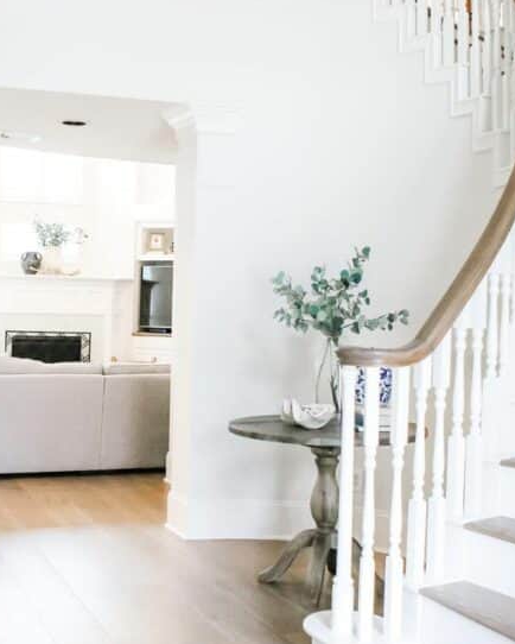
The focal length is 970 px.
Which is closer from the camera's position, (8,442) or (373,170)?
(373,170)

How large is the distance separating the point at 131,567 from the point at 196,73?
248 cm

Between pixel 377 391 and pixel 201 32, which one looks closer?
pixel 377 391

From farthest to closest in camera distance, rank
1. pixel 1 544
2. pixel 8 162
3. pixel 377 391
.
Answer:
pixel 8 162
pixel 1 544
pixel 377 391

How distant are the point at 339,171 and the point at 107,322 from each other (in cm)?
656

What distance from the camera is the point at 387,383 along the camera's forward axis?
168 inches

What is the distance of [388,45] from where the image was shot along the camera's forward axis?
17.0 ft

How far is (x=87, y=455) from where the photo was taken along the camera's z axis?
6568mm

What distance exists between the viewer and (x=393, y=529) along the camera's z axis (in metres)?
3.13

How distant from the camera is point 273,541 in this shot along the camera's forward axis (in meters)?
5.07

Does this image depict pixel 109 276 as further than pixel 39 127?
Yes

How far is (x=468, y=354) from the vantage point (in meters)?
4.72

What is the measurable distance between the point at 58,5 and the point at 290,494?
2784 millimetres

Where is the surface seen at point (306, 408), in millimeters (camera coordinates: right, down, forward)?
(213, 376, 4345)

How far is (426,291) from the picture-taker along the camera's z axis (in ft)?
17.3

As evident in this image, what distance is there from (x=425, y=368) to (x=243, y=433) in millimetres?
1269

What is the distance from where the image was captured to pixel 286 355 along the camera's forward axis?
5.14 m

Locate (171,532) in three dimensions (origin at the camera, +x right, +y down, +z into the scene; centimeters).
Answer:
(-45, 109, 512)

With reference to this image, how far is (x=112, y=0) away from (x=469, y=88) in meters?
1.94

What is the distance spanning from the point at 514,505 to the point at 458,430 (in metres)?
0.31

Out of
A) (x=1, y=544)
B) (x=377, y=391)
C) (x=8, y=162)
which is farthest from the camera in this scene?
(x=8, y=162)

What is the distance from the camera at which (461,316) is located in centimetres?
325

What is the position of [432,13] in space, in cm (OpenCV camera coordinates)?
(92, -163, 514)
